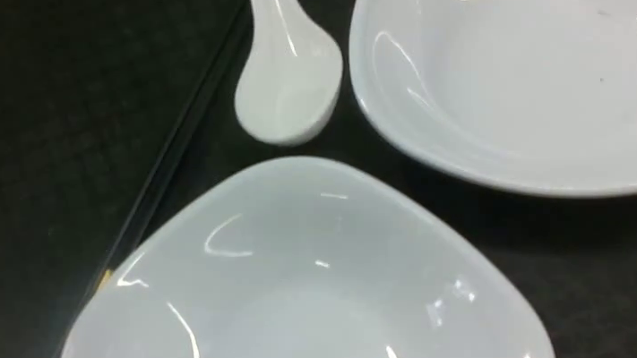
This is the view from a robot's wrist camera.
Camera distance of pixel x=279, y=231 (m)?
roughly 0.27 metres
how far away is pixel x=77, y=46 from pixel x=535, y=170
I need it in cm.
roughly 18 centimetres
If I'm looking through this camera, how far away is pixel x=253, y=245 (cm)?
roughly 27 centimetres
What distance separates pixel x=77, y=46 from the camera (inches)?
roughly 13 inches
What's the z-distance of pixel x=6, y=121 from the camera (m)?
roughly 0.31 metres
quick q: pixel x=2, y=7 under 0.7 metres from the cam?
yes
